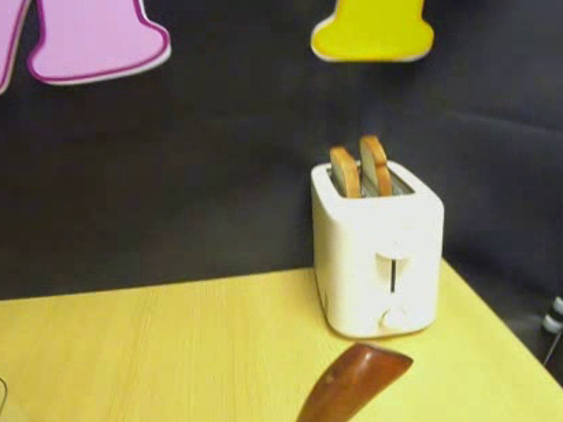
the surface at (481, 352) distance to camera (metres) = 0.41
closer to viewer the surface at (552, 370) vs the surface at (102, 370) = surface at (102, 370)
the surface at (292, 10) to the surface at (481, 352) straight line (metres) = 0.46
